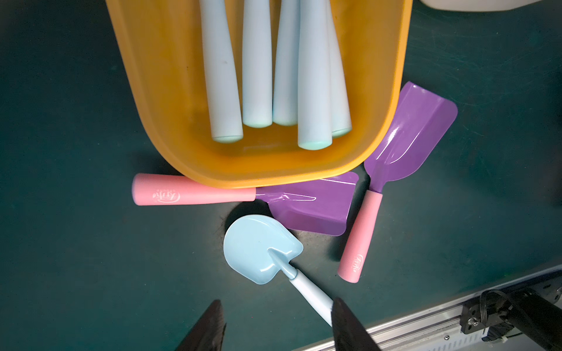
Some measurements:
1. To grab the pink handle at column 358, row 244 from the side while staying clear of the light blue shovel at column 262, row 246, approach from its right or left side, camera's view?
right
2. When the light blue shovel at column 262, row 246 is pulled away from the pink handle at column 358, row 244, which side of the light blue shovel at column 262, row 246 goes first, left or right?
left
